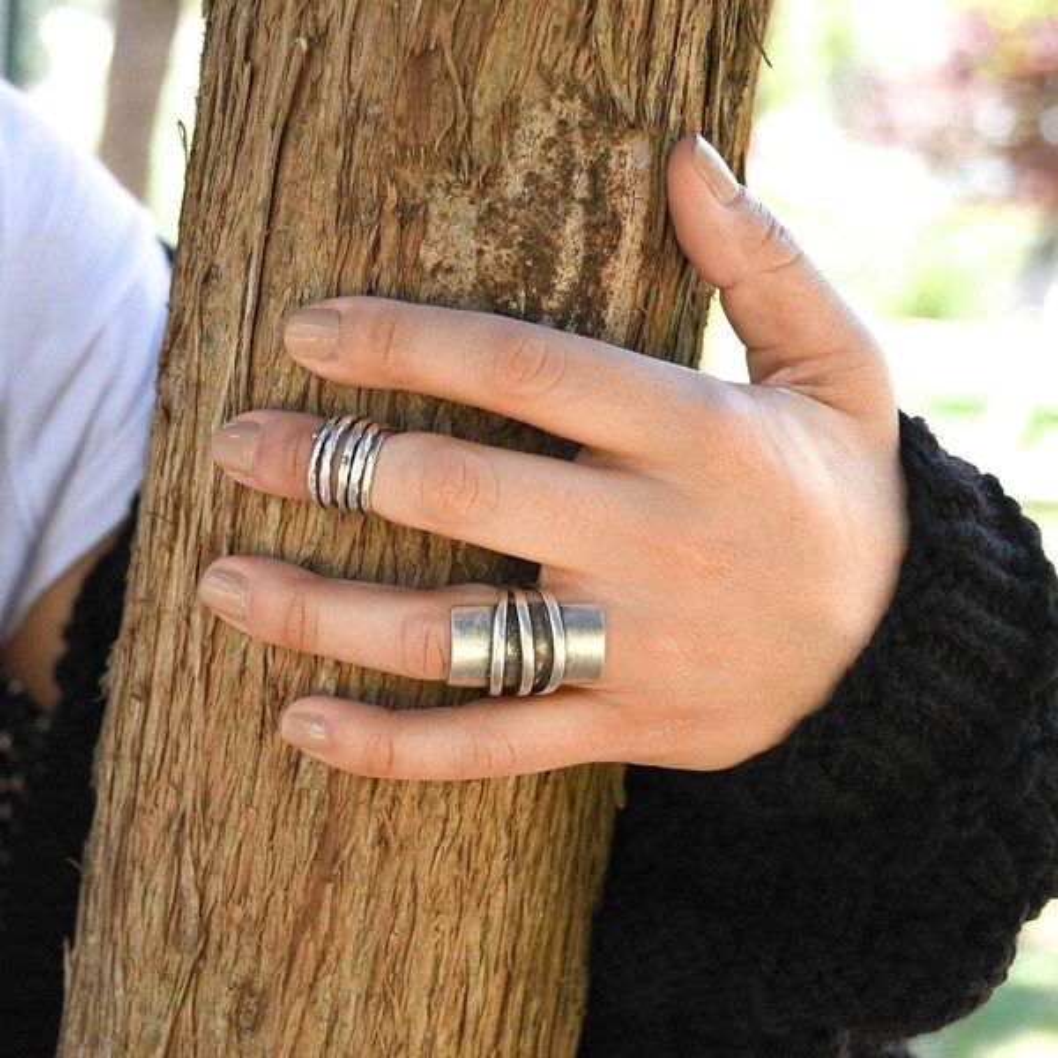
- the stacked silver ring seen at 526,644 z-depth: 36.6 cm
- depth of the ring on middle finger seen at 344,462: 37.0 cm
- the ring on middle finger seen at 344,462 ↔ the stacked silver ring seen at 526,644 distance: 4.6 cm
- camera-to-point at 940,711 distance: 41.1 cm
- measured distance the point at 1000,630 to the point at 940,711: 2.1 cm
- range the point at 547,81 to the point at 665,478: 7.6 cm
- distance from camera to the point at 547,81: 38.1 cm
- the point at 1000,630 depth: 41.5 cm
